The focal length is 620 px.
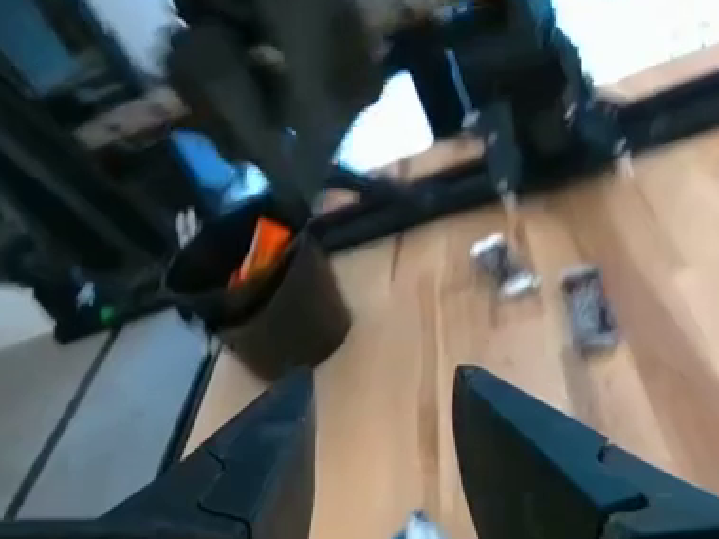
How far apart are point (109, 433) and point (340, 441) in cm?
194.6

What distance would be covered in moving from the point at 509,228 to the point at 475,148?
0.583 feet

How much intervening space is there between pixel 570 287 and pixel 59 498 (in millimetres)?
2009

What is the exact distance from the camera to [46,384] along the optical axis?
2626mm

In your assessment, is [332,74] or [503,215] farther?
[503,215]

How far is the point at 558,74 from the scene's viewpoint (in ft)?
1.812

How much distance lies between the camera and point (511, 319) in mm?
480

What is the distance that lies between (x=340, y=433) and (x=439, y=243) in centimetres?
22.9

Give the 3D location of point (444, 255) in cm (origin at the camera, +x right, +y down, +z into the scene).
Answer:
(8.0, -1.3, 58.7)

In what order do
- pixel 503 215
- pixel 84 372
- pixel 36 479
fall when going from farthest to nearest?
1. pixel 84 372
2. pixel 36 479
3. pixel 503 215

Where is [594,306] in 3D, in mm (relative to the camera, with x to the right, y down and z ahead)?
(168, 27, 446)

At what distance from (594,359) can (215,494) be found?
1.303 feet

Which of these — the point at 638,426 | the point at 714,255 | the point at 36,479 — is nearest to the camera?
the point at 638,426

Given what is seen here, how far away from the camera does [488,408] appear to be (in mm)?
86

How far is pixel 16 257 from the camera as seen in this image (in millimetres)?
708

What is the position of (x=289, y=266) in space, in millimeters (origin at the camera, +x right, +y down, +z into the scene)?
(-56, -2, 485)

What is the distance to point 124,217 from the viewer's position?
113.28 inches

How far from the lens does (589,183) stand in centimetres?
58.1

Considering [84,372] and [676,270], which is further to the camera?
[84,372]

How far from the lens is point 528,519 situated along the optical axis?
0.244ft

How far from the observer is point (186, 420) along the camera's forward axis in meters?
0.552

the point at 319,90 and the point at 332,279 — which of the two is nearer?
the point at 319,90

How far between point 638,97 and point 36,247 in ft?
2.261
